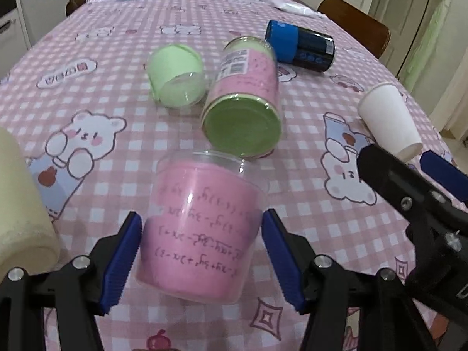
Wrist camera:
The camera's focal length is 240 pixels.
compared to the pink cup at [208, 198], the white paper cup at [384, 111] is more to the right in this shot.
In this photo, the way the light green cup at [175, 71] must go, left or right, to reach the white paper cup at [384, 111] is right.
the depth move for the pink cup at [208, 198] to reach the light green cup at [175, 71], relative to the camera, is farther
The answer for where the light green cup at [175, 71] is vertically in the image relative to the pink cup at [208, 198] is up.
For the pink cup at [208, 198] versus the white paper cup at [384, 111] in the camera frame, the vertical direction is down.
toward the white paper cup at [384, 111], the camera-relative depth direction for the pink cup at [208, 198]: farther
